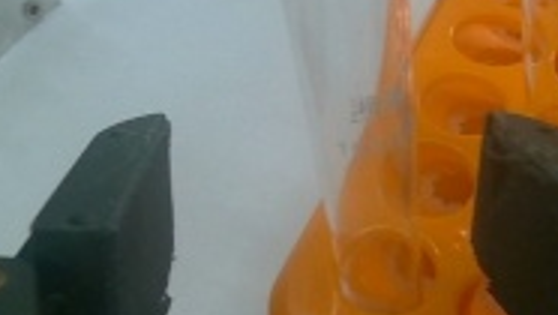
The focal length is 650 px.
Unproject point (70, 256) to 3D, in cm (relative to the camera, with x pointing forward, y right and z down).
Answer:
(7.3, -2.3, 1.1)

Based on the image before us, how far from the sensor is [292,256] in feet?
0.402

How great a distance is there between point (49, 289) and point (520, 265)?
59 mm

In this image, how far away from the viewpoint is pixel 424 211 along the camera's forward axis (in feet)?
0.411

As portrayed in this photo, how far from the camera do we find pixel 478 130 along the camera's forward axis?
137 mm

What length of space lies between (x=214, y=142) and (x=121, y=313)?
5.29 inches

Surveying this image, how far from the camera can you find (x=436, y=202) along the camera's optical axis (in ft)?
0.416

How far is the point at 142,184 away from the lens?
85 mm

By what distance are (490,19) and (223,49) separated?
0.346 ft

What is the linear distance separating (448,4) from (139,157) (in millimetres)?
103

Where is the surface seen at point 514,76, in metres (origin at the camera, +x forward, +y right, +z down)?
(0.144, 0.052, -0.018)

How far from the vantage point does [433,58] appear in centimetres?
15.1

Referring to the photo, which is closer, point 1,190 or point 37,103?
point 1,190

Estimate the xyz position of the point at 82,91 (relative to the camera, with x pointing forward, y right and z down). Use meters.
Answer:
(0.229, -0.069, -0.023)

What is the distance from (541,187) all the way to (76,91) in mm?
183

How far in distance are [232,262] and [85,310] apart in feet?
0.342

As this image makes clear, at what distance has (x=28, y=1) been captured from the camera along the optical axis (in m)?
0.250

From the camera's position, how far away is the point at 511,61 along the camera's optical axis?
0.149 metres

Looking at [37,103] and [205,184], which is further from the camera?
[37,103]

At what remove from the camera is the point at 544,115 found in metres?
0.136
